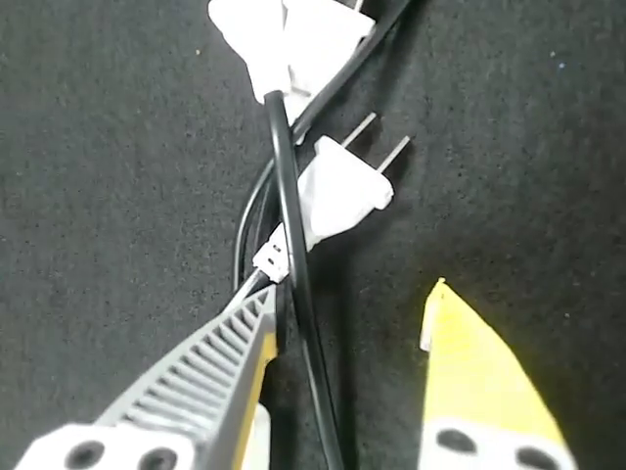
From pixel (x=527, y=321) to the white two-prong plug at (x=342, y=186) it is 5.8cm.
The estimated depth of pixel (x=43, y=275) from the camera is 15.9cm.
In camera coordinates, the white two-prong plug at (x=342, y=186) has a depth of 11.7cm.
